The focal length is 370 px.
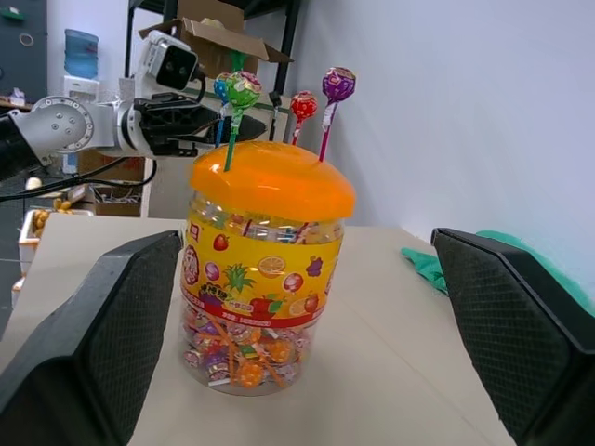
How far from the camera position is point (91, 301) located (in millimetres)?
63

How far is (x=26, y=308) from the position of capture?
362 mm

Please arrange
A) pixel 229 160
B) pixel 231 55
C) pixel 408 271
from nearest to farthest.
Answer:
pixel 229 160, pixel 408 271, pixel 231 55

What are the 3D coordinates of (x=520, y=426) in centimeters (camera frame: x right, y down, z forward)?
(4.2, 3.8, 6.7)

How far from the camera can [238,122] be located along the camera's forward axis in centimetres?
27.3

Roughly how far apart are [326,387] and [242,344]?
10.9 cm

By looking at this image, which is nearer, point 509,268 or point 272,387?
point 509,268

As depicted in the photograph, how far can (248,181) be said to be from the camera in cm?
27.7

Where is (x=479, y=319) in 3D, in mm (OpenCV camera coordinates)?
(40, 21, 79)

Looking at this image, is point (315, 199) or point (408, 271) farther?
point (408, 271)

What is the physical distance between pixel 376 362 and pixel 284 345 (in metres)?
0.14

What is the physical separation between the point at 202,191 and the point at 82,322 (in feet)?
0.80

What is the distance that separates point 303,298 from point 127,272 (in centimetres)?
25.6

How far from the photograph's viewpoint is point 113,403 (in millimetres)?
63

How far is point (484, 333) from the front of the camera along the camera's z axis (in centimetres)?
7.7

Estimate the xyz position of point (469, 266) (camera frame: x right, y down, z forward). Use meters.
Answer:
(0.040, 0.010, 0.084)

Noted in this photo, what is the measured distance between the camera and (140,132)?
372 mm

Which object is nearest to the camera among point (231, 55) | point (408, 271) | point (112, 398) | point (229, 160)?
point (112, 398)

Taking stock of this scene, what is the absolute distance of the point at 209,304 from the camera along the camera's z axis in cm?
30.6

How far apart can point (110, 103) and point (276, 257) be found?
265 mm

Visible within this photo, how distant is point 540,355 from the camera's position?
0.203ft

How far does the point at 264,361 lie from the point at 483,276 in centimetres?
28.2

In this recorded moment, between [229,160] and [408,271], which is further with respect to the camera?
[408,271]
